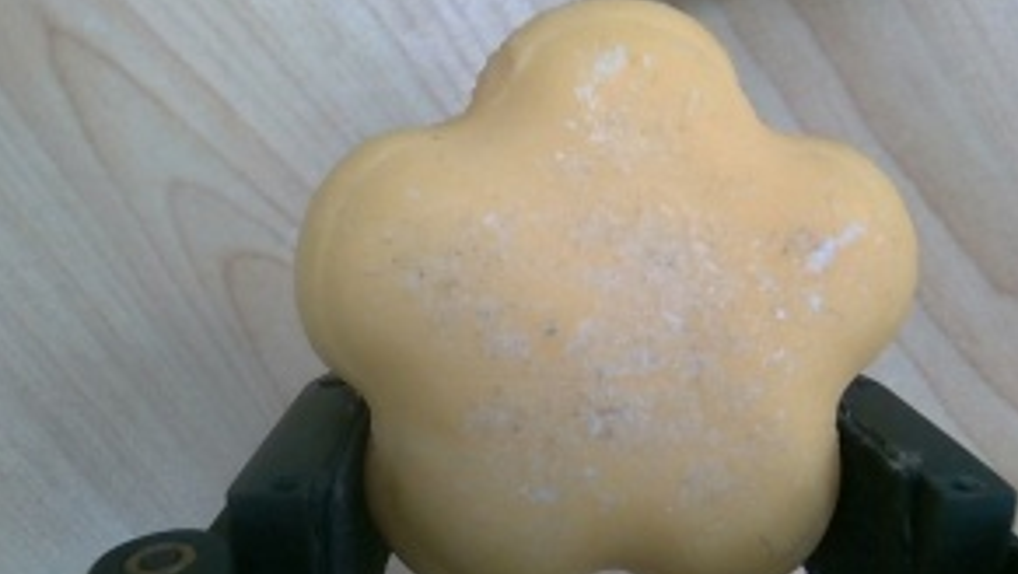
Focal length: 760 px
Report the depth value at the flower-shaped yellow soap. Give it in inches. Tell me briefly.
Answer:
Approximately 2.7 inches.
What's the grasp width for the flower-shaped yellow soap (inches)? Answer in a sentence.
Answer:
That'd be about 2.3 inches.
